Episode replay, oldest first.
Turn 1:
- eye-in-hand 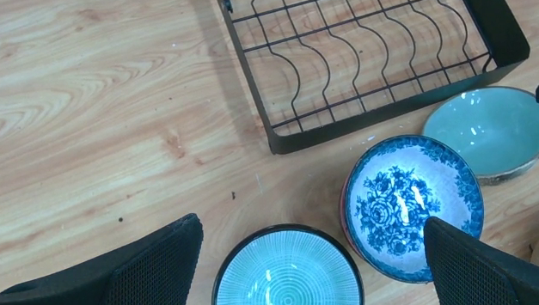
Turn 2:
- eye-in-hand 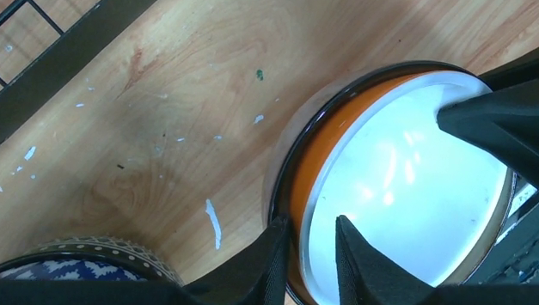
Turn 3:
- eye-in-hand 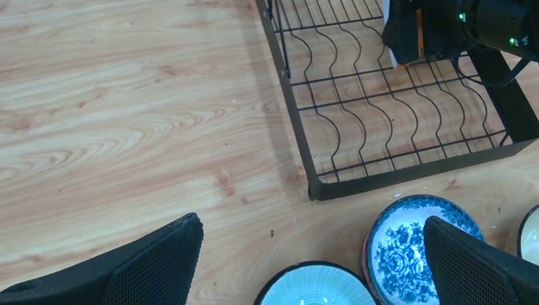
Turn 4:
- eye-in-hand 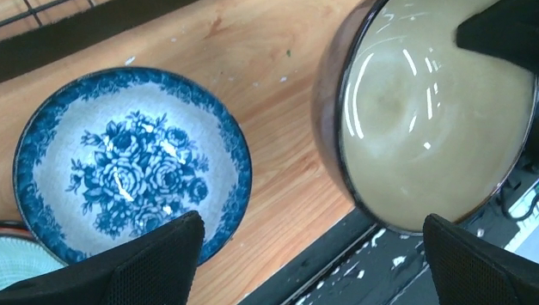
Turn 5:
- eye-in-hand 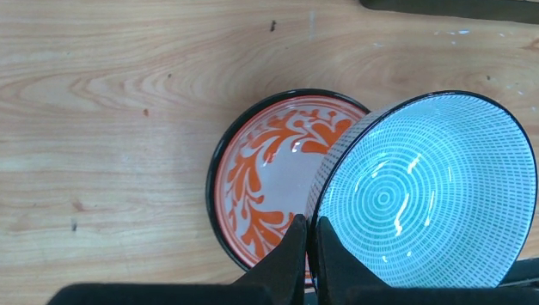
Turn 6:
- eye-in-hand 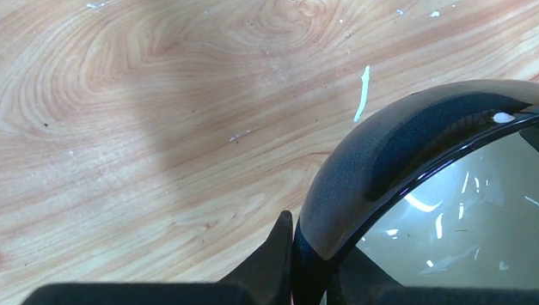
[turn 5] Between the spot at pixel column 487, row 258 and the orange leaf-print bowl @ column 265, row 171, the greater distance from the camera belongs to the orange leaf-print bowl @ column 265, row 171.
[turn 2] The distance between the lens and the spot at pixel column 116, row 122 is 21.8 centimeters.
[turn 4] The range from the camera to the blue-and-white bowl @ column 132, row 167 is 25.3 centimeters.
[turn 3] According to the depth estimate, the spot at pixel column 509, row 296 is 7.7 centimeters from the camera.
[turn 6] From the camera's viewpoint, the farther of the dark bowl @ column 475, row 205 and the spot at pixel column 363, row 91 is the spot at pixel column 363, row 91.
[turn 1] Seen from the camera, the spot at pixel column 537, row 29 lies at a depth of 44.5 centimeters.
